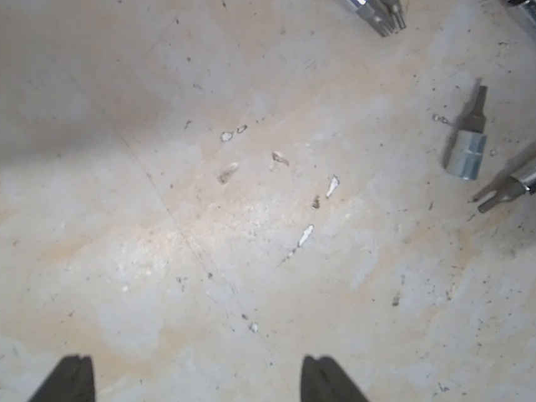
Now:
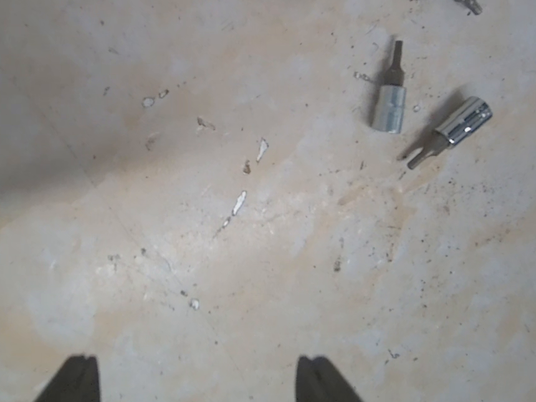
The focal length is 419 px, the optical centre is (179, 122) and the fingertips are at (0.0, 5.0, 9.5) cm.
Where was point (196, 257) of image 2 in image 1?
[259, 284]
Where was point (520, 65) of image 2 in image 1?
out of view
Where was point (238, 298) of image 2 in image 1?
[296, 324]
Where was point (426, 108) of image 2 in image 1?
[504, 152]
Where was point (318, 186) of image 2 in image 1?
[384, 224]
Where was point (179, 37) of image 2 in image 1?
[262, 75]
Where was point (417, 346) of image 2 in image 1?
[467, 382]
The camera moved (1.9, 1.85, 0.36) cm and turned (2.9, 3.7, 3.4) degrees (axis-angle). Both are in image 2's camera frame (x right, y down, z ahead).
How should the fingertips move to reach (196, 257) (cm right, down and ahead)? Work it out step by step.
In image 1: (259, 284)
Lens distortion: small
Corrected for the turn = (259, 284) rotated by (-2.9, -3.7, -3.4) degrees = (243, 303)
Disparity in x = 243 - 196 = 47 px
Pixels from centre = 243 - 179 = 64 px
Depth = (focal length * move right - pixels from centre * move ahead) / disparity = (419 * 1.9 - 64 * 0.36) / 47 = (796.1 - 23.04) / 47 = 773.06 / 47 = 16.4 cm
Right of the camera ~ 0.7 cm
Down from the camera ~ 4.9 cm
From the fingertips = (right, down, depth) - fingertips = (0.7, 4.9, 16.4) - (0.0, 5.0, 9.5) = (0.7, -0.1, 6.9) cm
Between the fingers? no
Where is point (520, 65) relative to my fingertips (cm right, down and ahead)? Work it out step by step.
In image 1: out of view, so can't triangulate
Depth by eye ~ 18.3 cm
Right of the camera = (x - centre x) * depth / focal length = (520 - 179) * 18.3 / 419 = 14.9 cm
Down from the camera = (y - centre y) * depth / focal length = (65 - 122) * 18.3 / 419 = -2.5 cm
From the fingertips = (right, down, depth) - fingertips = (14.9, -2.5, 18.3) - (0.0, 5.0, 9.5) = (14.9, -7.5, 8.8) cm
Between the fingers? no
